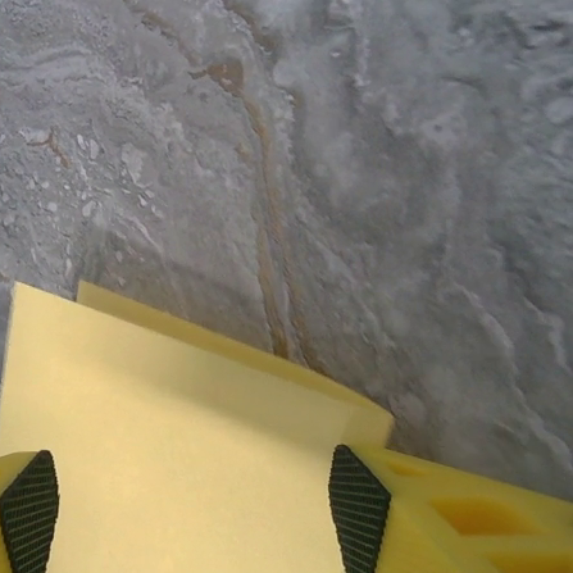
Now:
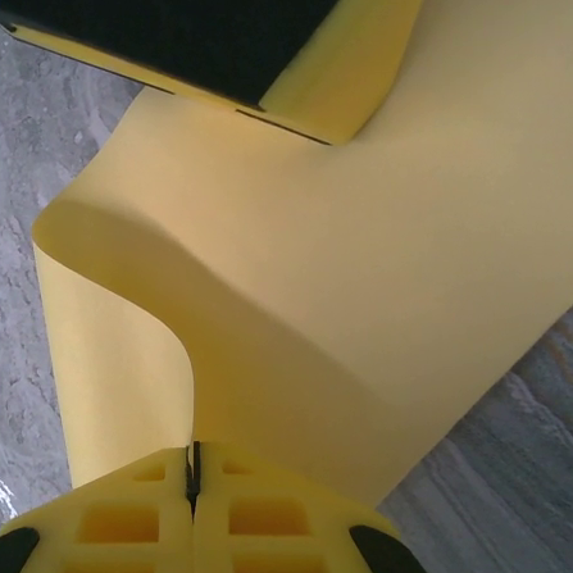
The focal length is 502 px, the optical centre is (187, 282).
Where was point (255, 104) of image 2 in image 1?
moved
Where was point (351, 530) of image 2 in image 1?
on the gripper
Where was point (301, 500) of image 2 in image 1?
on the gripper
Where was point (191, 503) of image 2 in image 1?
on the gripper
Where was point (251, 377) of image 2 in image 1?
out of view
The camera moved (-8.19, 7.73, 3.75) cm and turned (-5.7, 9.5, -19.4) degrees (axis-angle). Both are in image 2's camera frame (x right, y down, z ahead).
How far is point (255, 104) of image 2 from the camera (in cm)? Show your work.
In image 1: it moved, so can't triangulate
Depth ≈ 6.3 cm
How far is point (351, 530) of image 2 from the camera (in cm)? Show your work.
In image 1: it moves with the camera, so can't triangulate
Depth ≈ 6.1 cm
